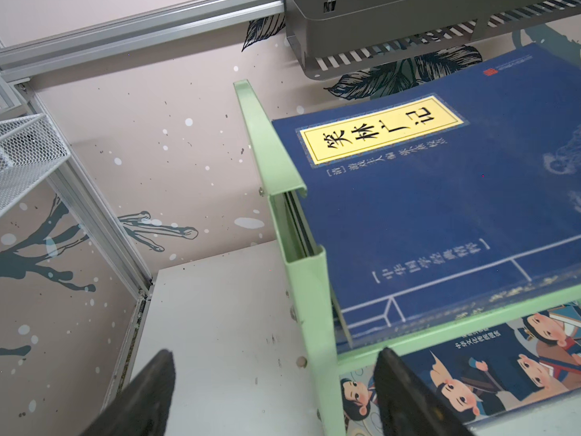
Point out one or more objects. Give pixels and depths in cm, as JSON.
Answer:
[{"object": "cartoon-cover book", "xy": [553, 358], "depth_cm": 23.1}]

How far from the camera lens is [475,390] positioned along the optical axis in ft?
0.728

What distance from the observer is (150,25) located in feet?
1.091

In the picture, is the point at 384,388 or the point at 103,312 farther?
the point at 103,312

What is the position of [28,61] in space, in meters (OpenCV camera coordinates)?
(-0.359, -0.200, 0.334)

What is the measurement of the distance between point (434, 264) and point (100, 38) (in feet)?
1.468

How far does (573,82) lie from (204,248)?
588 mm

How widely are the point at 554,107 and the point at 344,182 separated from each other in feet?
0.416

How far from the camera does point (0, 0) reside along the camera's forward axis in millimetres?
313

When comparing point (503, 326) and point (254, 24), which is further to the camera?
point (254, 24)

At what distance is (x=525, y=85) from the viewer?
171mm

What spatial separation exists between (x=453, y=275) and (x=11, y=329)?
481mm

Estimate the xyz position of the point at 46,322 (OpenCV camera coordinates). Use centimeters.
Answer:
(-35.4, 14.1, 36.9)

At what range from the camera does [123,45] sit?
33.9 centimetres

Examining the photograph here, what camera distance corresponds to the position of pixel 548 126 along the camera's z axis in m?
0.151

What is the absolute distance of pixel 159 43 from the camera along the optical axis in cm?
34.8

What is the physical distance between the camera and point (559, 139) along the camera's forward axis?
0.146 meters

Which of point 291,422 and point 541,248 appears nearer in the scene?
point 541,248
